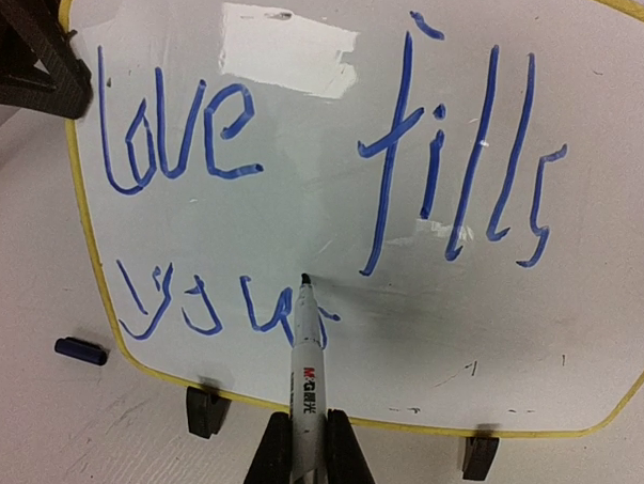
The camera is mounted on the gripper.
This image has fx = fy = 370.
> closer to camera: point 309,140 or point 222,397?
point 309,140
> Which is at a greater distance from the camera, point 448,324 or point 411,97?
point 448,324
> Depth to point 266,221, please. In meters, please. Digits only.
0.134
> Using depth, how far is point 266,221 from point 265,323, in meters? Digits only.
0.050
